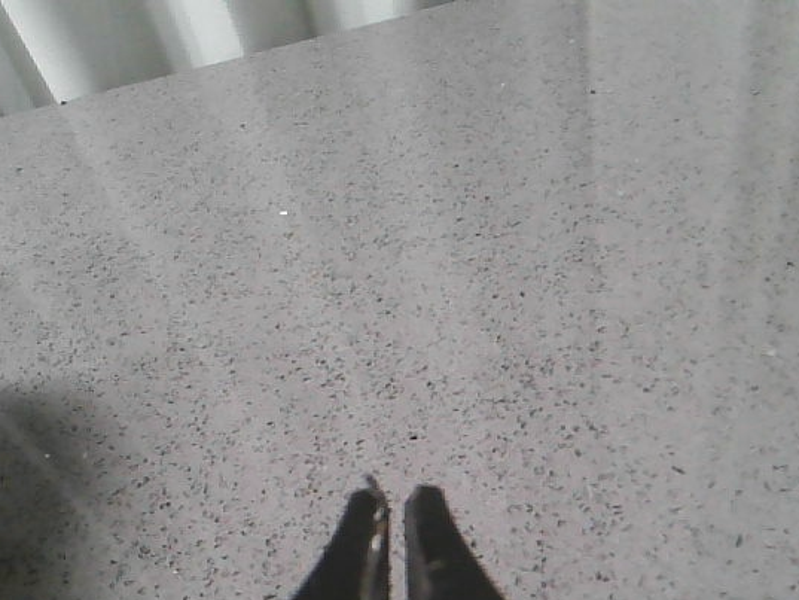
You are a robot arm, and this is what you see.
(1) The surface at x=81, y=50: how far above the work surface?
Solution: 3.2 cm
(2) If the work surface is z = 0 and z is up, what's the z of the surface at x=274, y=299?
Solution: 0.0 cm
